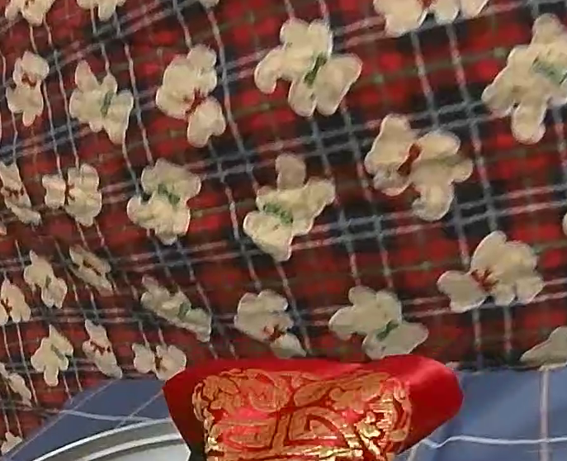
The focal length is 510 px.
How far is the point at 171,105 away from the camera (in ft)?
1.308

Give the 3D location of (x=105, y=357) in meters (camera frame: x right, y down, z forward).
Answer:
(-0.212, 0.144, 0.561)

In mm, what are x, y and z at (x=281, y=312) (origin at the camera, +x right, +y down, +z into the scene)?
(-2, 69, 426)

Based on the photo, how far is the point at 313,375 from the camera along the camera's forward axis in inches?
4.42

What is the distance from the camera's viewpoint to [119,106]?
41.9 centimetres

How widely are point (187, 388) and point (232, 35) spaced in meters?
0.313

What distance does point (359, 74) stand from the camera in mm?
340

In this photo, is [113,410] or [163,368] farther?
[163,368]

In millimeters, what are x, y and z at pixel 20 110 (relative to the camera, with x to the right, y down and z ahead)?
(-267, -135, 466)

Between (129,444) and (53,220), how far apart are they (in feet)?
0.928

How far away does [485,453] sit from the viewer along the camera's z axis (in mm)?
280

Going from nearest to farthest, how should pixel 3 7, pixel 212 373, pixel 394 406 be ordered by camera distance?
pixel 394 406 → pixel 212 373 → pixel 3 7

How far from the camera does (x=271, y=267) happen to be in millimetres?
408

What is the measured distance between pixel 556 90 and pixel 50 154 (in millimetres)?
438

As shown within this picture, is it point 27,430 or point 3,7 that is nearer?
point 3,7

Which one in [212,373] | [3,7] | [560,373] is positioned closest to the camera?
[212,373]

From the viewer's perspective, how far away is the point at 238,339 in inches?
18.21

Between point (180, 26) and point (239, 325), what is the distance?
26.4 centimetres

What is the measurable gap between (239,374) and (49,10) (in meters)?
0.451

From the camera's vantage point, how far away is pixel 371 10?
326 mm

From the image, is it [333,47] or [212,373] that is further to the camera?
[333,47]

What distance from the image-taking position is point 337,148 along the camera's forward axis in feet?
1.187

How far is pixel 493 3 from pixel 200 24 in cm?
21.5
